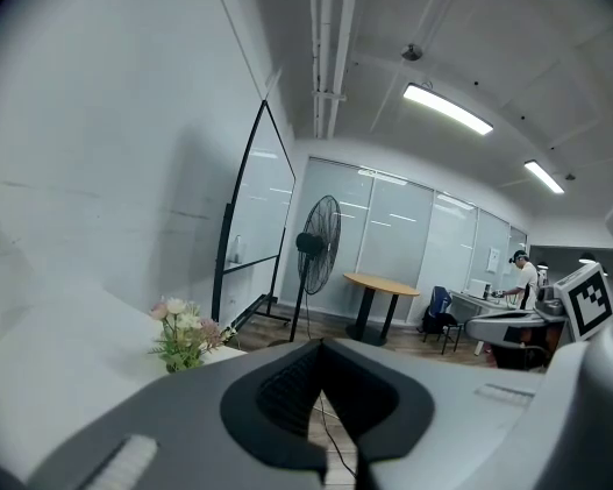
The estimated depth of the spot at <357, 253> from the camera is 267cm.
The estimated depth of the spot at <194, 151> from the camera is 79cm.
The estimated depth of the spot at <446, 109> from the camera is 141cm.
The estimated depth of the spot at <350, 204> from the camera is 268cm.
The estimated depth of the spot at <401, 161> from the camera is 264cm.
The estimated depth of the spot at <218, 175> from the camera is 105cm.
